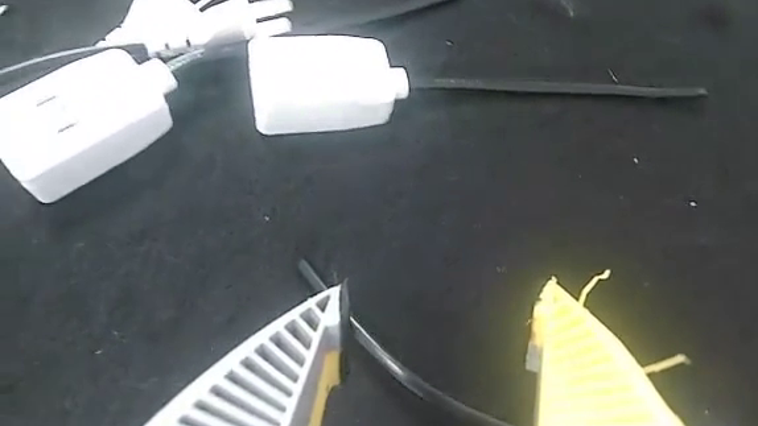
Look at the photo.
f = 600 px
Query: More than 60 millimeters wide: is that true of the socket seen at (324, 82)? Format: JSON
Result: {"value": false}
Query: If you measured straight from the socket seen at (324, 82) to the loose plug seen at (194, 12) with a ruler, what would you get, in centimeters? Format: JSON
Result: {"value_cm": 5.8}
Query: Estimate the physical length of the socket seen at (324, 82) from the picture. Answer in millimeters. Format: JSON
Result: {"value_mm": 58}
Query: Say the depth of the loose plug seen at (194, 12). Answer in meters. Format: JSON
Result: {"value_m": 0.227}
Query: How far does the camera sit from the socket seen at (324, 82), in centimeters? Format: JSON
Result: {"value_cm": 21.8}
